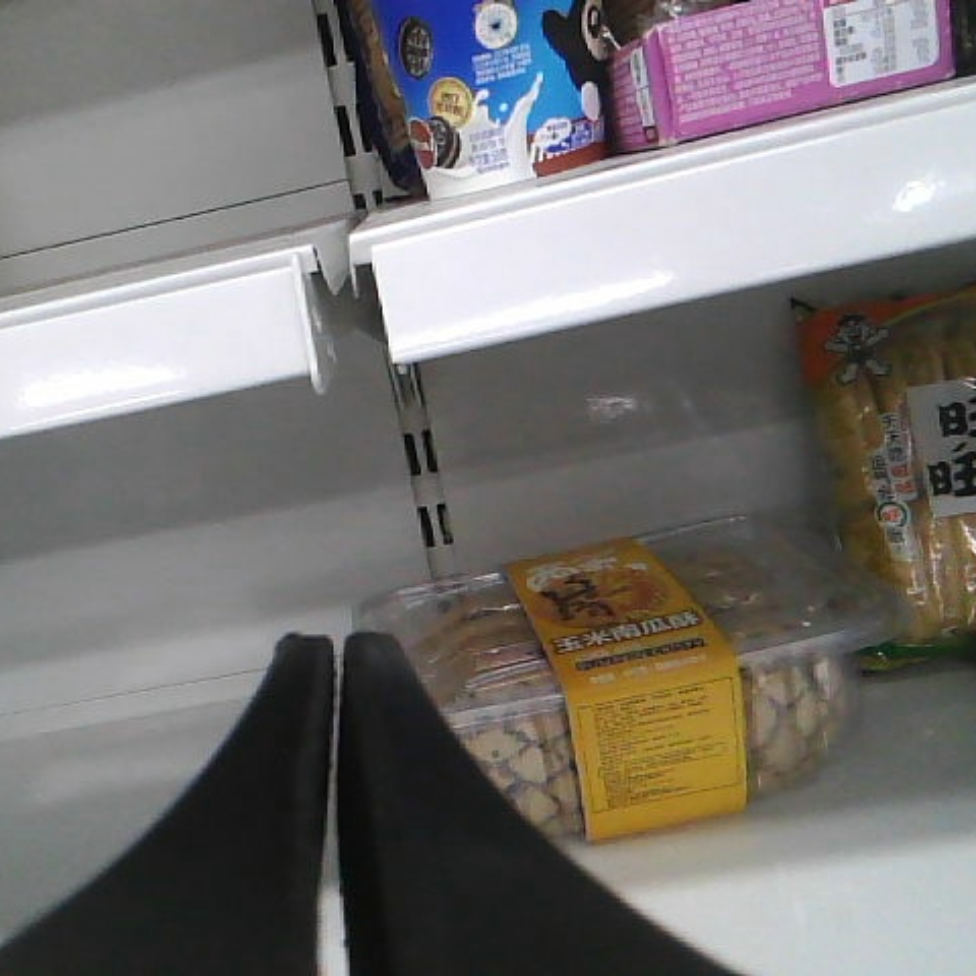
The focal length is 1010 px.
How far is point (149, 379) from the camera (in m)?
0.260
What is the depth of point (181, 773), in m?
0.608
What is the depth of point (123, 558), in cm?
66.2
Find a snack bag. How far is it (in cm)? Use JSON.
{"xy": [897, 371], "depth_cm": 54.2}
